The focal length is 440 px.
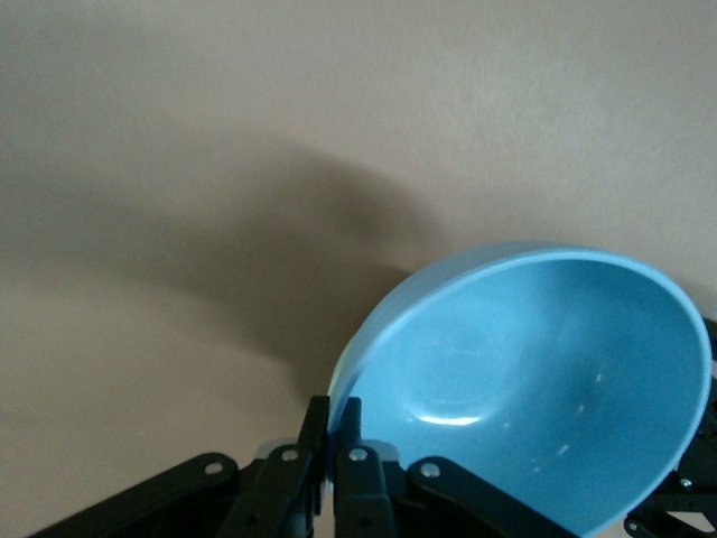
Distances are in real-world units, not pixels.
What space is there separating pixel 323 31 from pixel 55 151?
0.154m

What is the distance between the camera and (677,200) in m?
0.280

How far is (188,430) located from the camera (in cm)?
30.8

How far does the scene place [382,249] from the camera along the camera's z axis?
27.0 centimetres

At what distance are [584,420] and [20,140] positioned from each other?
307mm

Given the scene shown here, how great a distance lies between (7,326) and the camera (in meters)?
0.262

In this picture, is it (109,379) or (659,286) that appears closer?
(659,286)

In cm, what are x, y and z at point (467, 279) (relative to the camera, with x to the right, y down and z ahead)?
(3.0, 0.2, 12.3)

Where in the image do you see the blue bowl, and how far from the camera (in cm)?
(538, 382), 19.7 cm

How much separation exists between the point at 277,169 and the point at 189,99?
5.7 cm

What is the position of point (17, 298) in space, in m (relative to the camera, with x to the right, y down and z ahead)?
(-0.205, 0.015, 0.256)

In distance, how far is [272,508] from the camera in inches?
3.51

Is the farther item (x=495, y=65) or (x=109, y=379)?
(x=109, y=379)

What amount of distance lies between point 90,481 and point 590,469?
0.332m

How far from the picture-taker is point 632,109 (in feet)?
0.833

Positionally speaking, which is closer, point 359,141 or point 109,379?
point 359,141

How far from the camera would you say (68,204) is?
0.239 meters

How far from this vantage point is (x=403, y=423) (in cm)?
19.8
